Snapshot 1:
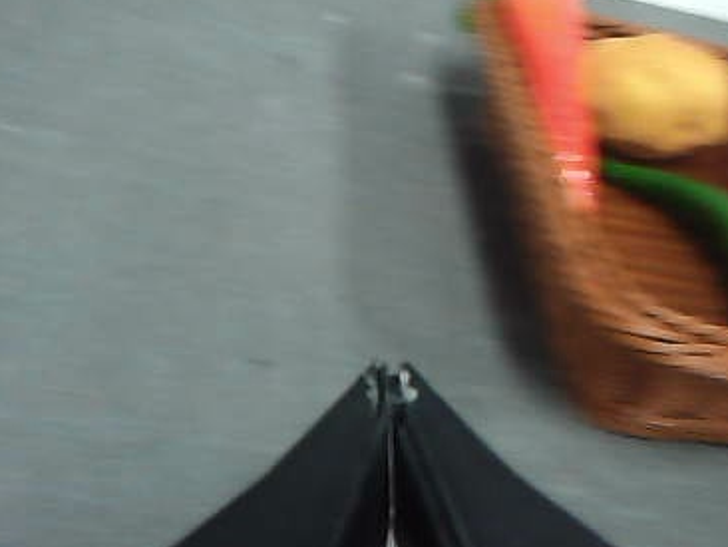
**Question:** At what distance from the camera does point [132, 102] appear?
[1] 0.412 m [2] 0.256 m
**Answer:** 1

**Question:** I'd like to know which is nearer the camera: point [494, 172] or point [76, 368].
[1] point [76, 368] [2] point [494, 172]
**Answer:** 1

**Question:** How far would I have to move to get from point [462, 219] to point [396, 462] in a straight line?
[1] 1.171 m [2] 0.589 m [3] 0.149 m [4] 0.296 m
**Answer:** 4

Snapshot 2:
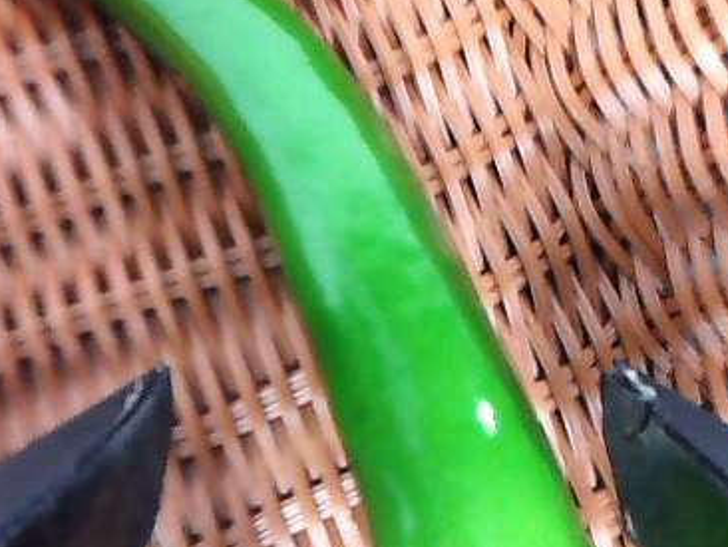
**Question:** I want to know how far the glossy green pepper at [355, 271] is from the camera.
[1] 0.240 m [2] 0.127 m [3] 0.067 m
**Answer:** 2

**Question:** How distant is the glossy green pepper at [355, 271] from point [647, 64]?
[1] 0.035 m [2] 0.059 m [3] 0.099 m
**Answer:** 2

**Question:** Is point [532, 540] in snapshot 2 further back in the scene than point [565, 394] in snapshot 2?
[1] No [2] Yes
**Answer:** 1

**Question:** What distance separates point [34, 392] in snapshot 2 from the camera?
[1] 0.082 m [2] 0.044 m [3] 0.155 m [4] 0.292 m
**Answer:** 3

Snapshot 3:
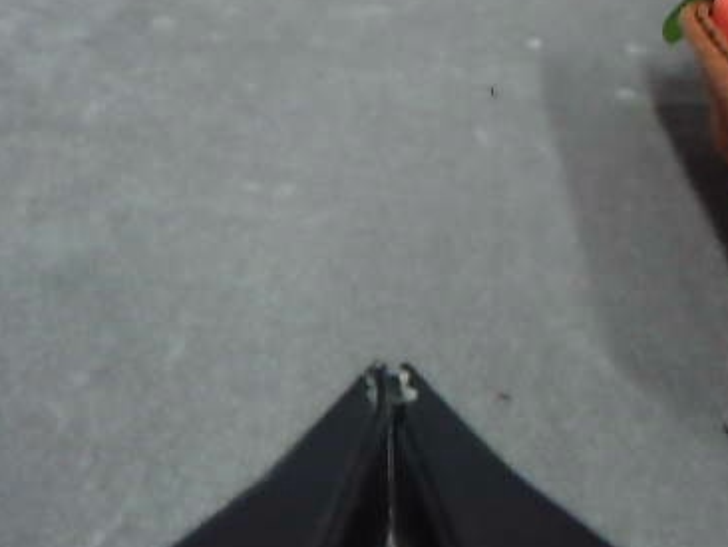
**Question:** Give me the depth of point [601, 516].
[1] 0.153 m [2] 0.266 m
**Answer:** 2

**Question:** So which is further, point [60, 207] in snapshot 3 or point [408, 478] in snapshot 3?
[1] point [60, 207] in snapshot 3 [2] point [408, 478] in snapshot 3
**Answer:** 1

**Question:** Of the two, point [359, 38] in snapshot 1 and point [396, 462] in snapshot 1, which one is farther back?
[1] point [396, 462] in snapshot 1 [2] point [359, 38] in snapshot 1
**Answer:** 2

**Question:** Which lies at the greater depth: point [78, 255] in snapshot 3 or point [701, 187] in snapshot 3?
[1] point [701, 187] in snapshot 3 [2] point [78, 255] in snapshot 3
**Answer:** 1

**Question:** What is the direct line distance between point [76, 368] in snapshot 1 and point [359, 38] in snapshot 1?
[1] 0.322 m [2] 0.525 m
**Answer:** 1

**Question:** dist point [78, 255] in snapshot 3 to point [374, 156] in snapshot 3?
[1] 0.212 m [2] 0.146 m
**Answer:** 2

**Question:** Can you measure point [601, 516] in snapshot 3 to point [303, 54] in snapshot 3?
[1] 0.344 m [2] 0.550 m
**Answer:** 1

